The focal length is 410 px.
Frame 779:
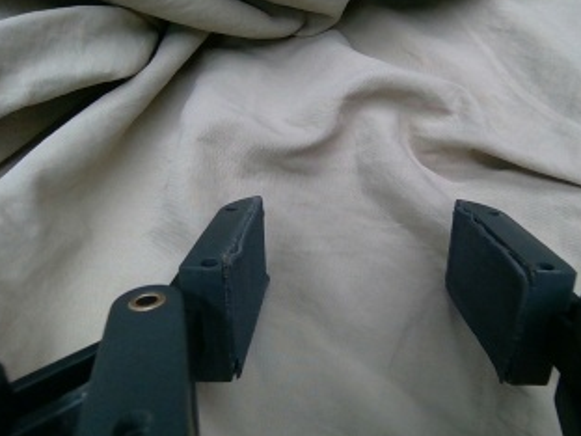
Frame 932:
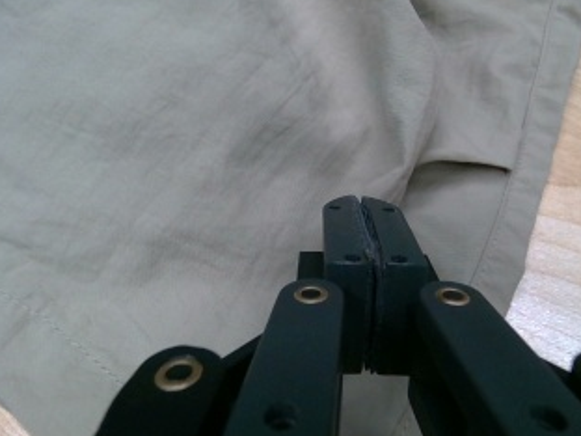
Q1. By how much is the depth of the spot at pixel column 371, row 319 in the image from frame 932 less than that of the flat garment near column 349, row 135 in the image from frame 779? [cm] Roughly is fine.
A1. 5 cm

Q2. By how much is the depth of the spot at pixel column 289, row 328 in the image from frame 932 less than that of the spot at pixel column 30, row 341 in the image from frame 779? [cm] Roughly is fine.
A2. 4 cm

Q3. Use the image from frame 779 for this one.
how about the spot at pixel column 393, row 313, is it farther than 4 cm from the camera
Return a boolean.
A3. true

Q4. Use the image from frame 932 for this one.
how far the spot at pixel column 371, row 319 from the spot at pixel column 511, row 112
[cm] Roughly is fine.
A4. about 9 cm

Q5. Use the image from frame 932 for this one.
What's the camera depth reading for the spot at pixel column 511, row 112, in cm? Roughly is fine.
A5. about 12 cm

